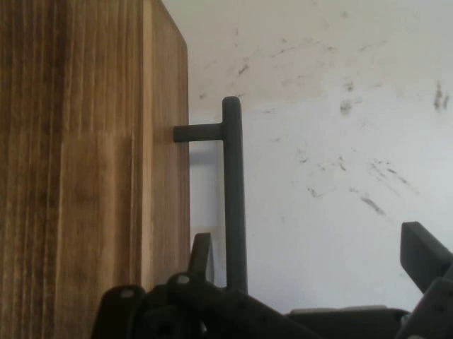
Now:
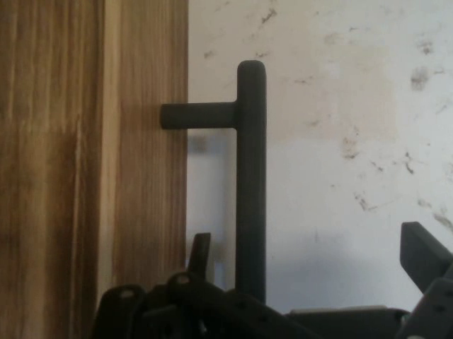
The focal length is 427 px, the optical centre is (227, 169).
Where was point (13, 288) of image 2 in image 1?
[96, 226]
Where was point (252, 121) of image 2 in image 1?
[232, 134]
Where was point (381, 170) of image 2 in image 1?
[324, 169]
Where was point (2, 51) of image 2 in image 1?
[86, 93]
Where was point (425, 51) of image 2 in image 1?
[348, 89]
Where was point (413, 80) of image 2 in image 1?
[341, 108]
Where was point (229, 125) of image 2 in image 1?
[218, 138]
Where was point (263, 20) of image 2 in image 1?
[239, 72]
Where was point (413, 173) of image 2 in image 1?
[345, 170]
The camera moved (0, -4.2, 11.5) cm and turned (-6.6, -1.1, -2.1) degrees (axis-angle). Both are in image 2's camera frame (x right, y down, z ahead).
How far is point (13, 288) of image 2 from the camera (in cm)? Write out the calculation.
Match in image 1: (96, 226)
Lens distortion: small
Corrected for the turn = (96, 226) rotated by (6.6, 1.1, 2.1) degrees = (105, 172)
Parallax in y = 172 − 288 = -116 px
Pixels from centre = 172 − 169 = 3 px
Depth = (focal length × move down − pixels from centre × move ahead) / parallax = (427 × (-4.2) − 3 × 11.5) / (-116) = (-1793.4 − 34.5) / (-116) = -1827.9 / (-116) = 15.8 cm
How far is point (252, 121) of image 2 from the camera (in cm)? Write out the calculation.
Match in image 1: (232, 134)
Lens distortion: small
Corrected for the turn = (232, 134) rotated by (6.6, 1.1, 2.1) degrees = (243, 84)
Parallax in y = 84 − 121 = -37 px
Pixels from centre = 84 − 169 = -85 px
Depth = (focal length × move down − pixels from centre × move ahead) / parallax = (427 × (-4.2) − (-85) × 11.5) / (-37) = (-1793.4 − (-977.5)) / (-37) = -815.9 / (-37) = 22.1 cm
